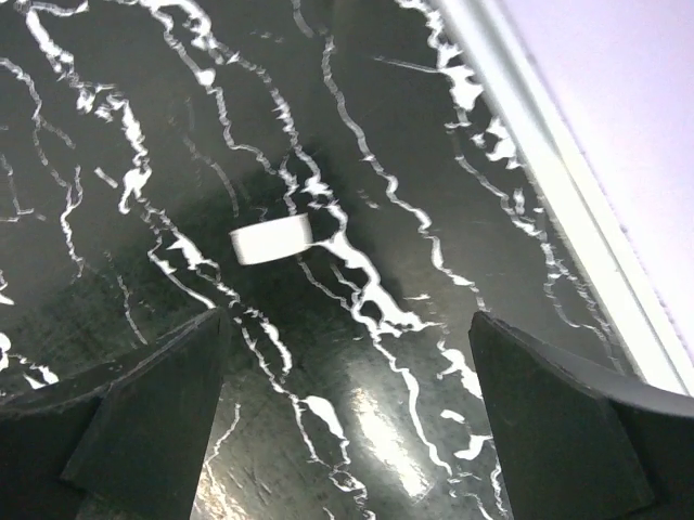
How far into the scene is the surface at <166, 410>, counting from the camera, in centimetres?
Roughly 10.0 cm.
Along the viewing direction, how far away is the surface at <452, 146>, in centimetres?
Roughly 20.7 cm.
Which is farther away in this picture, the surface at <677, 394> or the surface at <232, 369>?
The surface at <232, 369>.
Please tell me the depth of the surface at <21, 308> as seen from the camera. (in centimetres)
Roughly 18.7 cm.
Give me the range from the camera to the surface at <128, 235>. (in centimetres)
Roughly 19.1 cm.
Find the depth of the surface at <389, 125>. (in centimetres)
Roughly 20.2 cm.
